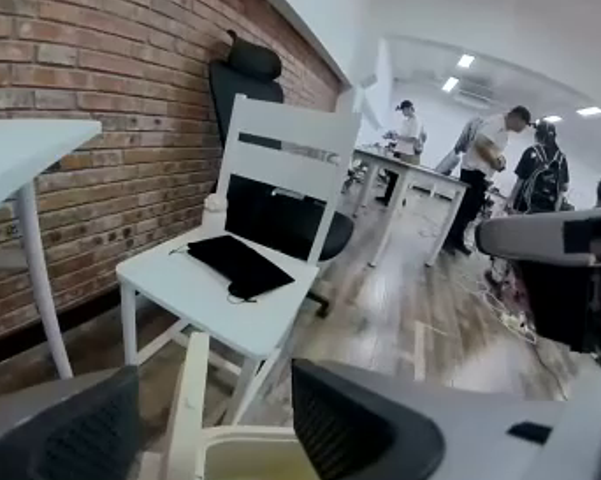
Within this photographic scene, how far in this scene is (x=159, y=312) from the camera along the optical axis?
93.6 centimetres

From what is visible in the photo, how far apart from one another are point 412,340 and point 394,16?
312.0 centimetres

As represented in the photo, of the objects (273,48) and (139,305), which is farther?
(273,48)

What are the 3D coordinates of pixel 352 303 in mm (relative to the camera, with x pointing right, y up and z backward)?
(284, -337, -1468)

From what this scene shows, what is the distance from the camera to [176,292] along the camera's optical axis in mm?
481

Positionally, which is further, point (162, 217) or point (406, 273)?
point (406, 273)

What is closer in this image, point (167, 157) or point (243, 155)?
point (243, 155)

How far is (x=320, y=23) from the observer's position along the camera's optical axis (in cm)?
147.9

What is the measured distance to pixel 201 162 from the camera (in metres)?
1.107

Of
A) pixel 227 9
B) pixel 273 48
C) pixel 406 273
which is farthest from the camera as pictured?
pixel 406 273

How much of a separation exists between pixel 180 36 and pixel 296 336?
4.106 ft

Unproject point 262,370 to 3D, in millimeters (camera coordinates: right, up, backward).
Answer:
(-102, -412, -796)

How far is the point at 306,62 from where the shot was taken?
1797mm

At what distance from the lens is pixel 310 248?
0.849 meters

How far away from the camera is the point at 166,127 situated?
2.741 feet

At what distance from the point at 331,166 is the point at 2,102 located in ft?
2.734

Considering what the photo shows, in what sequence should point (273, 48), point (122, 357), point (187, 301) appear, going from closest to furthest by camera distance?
point (187, 301) → point (122, 357) → point (273, 48)

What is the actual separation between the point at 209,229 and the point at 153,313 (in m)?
0.506

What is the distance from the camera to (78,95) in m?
0.483

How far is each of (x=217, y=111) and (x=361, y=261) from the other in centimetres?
152.2

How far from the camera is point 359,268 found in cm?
191.9

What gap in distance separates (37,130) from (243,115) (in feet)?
1.980

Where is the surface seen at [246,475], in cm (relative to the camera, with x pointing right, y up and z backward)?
(-6.4, -42.3, -38.5)
